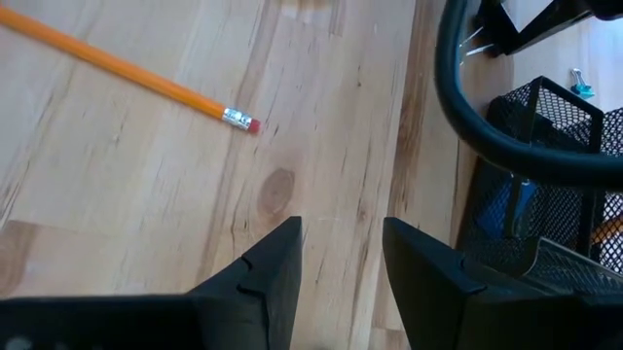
Question: What advance is still needed to bring the fingertips level with the orange pencil @ (18, 22)? Give it in cm. Number only.
Answer: 6.7

Question: Looking at this wrist-camera photo, should the end effector go up or down to be pointed right at the orange pencil @ (18, 22)?
Answer: up

Question: left or right of the jaws: the orange pencil @ (18, 22)
Answer: left

